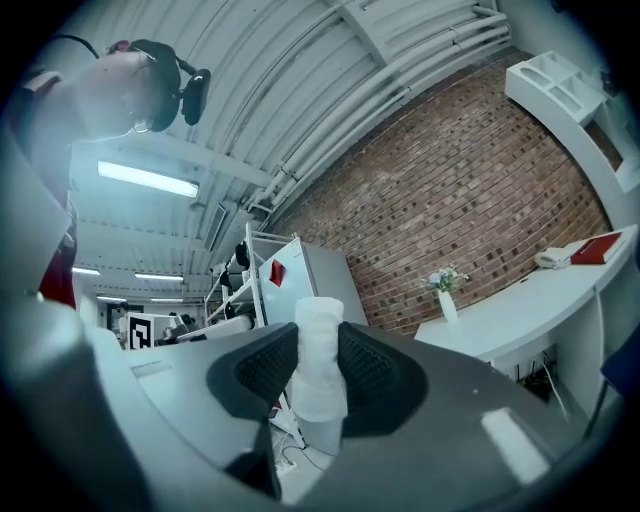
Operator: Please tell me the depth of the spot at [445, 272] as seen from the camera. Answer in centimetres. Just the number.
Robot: 68.5
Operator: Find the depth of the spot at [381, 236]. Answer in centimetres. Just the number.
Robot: 117.8
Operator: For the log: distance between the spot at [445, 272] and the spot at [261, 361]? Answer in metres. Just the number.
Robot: 0.945
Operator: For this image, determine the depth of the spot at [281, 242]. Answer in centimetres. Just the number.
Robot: 160.7
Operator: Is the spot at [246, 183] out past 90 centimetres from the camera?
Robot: yes
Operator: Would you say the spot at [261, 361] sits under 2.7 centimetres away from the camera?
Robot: no
